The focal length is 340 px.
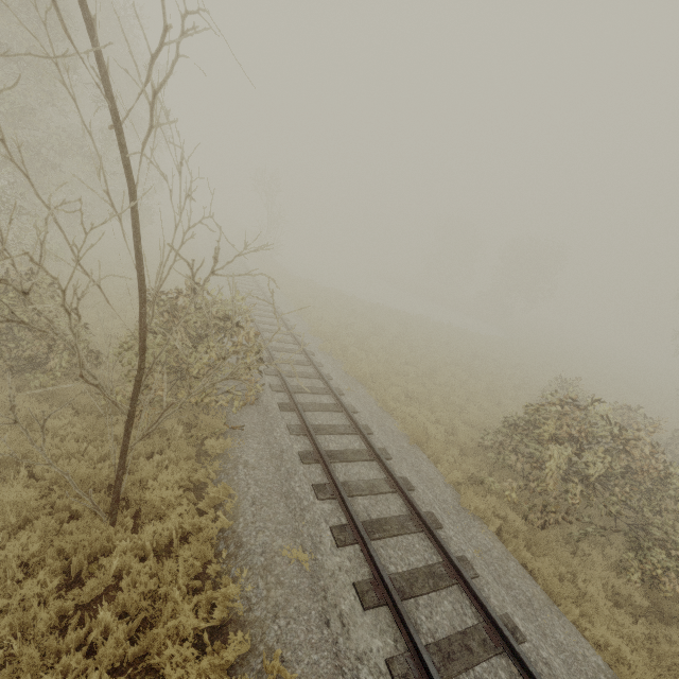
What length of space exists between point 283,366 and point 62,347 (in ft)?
20.4

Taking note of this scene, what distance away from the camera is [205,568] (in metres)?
5.55

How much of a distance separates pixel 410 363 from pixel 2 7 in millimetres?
18489

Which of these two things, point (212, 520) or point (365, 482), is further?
point (365, 482)

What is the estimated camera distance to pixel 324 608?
508 centimetres

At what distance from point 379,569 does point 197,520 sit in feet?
10.5

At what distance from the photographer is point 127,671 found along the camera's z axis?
4.26m

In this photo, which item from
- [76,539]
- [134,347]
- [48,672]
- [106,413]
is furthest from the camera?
[106,413]

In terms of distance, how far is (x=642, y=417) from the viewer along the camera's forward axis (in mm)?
13375

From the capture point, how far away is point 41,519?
527cm

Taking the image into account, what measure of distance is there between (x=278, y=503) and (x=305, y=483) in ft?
2.31

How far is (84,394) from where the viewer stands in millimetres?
8500

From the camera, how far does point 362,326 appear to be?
21.3 meters

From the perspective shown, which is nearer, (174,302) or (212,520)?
(212,520)

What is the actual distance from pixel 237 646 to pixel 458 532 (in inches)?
191

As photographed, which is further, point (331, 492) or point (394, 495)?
point (394, 495)

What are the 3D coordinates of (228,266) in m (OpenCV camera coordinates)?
(-7.86, -5.15, 24.06)

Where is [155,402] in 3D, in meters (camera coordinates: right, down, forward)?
(-4.74, 1.63, 8.75)

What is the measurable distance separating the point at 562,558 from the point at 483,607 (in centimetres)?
356

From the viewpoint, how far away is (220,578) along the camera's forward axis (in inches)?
211

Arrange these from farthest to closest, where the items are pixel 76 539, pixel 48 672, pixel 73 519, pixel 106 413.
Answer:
pixel 106 413
pixel 73 519
pixel 76 539
pixel 48 672

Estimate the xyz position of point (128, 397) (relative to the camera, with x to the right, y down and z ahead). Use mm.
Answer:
(-5147, 1413, 8297)
